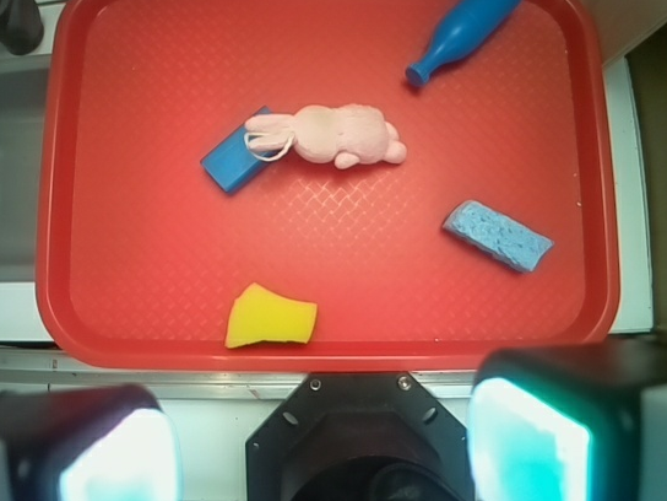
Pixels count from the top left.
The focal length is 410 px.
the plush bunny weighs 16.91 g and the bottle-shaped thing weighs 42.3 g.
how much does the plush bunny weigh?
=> 16.91 g
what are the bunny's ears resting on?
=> a blue block
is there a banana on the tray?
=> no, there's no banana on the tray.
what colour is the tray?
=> red
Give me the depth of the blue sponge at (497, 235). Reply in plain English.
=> I'd estimate 27.4 centimeters.
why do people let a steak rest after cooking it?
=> resting helps the meat hold on to its juices when it's cut.
